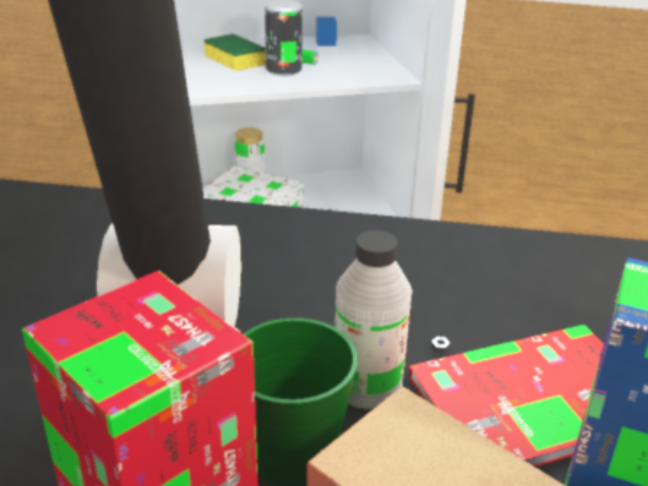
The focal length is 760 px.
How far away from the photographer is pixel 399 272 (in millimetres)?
558

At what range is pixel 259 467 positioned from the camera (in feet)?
1.743

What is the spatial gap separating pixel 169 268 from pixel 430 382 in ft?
0.763

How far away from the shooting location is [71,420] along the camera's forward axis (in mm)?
341

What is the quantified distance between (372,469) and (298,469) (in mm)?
94

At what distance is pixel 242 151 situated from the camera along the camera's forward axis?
62.94 inches

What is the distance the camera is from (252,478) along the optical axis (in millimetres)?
386

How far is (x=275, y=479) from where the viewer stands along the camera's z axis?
52.8cm

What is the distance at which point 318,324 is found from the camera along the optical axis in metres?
0.538

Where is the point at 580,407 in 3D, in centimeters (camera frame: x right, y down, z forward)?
(20.2, 12.9, 58.4)

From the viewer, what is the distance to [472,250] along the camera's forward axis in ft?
2.617

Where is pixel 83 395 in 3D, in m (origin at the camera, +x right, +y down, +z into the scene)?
(-0.098, 0.062, 0.316)

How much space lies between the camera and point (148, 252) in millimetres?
494

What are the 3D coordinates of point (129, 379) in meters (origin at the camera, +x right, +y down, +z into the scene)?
(-0.080, 0.057, 0.320)
